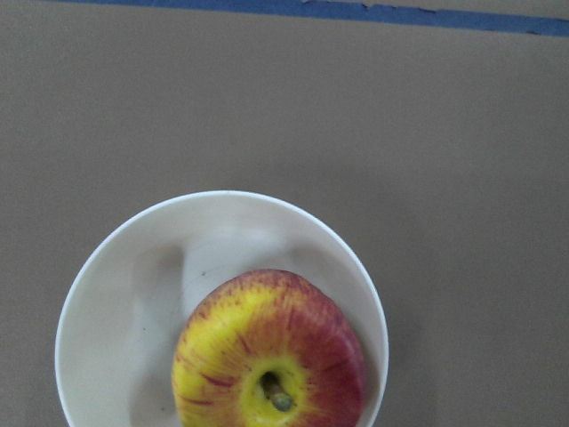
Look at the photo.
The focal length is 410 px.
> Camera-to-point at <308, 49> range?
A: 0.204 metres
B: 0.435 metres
A: 0.204 metres
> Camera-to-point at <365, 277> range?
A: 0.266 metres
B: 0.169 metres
B: 0.169 metres
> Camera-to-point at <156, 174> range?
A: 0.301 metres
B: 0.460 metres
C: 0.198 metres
C: 0.198 metres
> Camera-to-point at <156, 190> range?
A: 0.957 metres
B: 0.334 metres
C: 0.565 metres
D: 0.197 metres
D: 0.197 metres
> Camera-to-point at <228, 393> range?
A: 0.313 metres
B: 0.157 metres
B: 0.157 metres
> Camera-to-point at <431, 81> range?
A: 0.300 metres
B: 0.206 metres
B: 0.206 metres
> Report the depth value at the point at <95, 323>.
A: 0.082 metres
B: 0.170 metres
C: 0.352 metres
B: 0.170 metres
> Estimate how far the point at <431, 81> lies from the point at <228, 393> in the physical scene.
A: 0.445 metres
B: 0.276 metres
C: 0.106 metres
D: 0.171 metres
D: 0.171 metres
